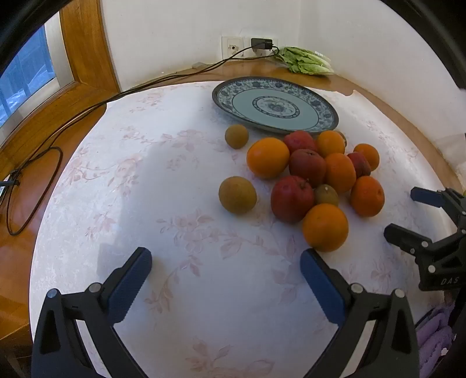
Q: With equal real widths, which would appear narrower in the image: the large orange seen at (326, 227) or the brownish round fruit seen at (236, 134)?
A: The brownish round fruit
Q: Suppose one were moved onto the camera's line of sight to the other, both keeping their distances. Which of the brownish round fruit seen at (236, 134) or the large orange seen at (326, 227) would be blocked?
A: The brownish round fruit
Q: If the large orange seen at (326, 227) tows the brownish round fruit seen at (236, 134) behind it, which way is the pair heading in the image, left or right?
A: Right
